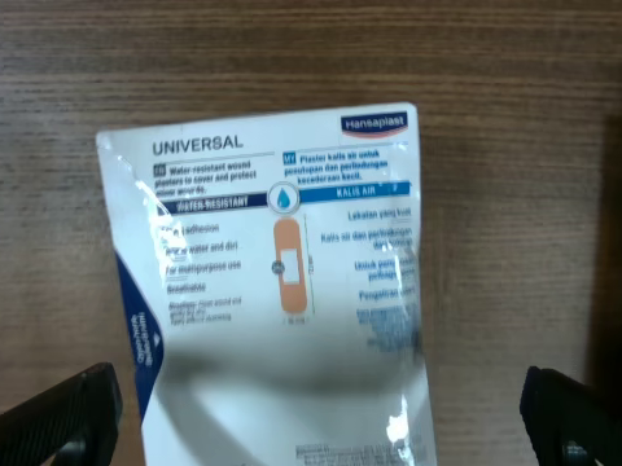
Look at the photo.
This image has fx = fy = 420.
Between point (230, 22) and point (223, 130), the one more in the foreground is point (223, 130).
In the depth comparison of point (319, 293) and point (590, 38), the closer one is point (319, 293).
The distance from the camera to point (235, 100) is 14 cm.
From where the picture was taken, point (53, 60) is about 14 cm away.
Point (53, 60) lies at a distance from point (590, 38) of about 18 cm.
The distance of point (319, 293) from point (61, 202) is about 10 cm.
